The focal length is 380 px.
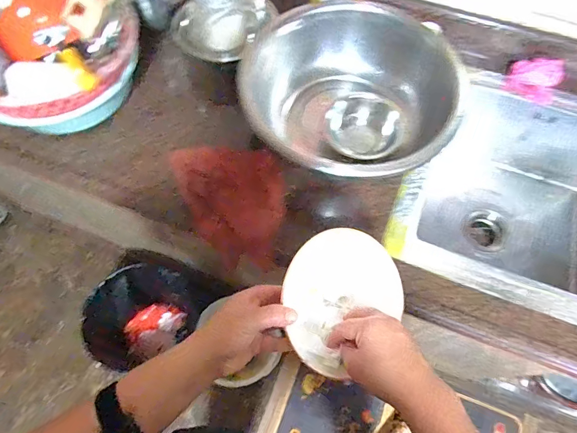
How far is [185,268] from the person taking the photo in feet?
4.237

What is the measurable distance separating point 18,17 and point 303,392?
4.110 feet

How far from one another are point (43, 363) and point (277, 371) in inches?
32.52

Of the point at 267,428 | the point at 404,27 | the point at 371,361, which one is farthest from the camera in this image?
the point at 267,428

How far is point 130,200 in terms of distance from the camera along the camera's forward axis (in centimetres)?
74.7

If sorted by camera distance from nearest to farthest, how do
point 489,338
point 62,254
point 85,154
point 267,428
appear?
point 489,338, point 85,154, point 267,428, point 62,254

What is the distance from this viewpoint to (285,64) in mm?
727

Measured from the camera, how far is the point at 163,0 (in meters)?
0.849

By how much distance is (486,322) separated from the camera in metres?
0.627

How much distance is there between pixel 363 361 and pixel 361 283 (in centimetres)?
12.5

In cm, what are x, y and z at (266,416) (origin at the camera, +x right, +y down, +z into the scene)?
(-7.3, 66.1, 127.0)

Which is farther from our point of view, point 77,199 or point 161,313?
point 77,199

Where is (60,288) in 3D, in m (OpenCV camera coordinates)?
(-0.864, 0.271, 1.456)

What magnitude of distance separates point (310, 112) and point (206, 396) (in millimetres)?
946

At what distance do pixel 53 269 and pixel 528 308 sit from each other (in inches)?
60.15

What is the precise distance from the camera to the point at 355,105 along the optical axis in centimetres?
74.4

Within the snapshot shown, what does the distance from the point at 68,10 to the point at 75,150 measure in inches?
9.99

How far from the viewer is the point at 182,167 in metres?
0.743

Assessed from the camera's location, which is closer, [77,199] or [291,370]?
[291,370]

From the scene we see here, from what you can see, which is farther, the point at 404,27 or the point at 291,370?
the point at 291,370

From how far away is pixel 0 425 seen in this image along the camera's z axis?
1285 millimetres

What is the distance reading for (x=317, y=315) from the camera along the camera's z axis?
1.572ft

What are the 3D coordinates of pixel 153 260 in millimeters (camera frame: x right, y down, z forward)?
(-435, 141, 1244)
